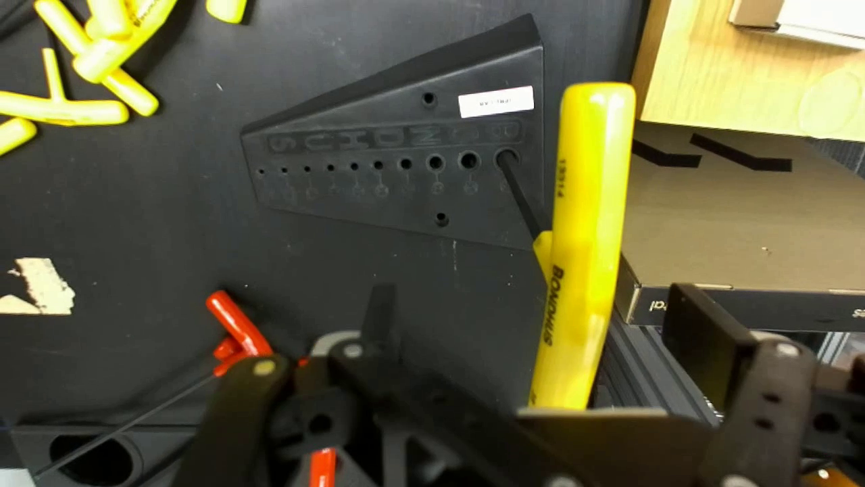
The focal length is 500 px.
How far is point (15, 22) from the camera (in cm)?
30.1
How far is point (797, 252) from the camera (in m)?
0.573
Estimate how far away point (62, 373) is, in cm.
41.7
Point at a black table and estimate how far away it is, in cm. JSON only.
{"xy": [169, 203], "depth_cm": 35.6}
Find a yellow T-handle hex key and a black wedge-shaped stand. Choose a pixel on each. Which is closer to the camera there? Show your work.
Yellow T-handle hex key: at (588, 224), depth ≈ 13.7 cm
Black wedge-shaped stand: at (378, 155), depth ≈ 31.3 cm
Depths: 13.7 < 31.3
Closer to the camera: yellow T-handle hex key
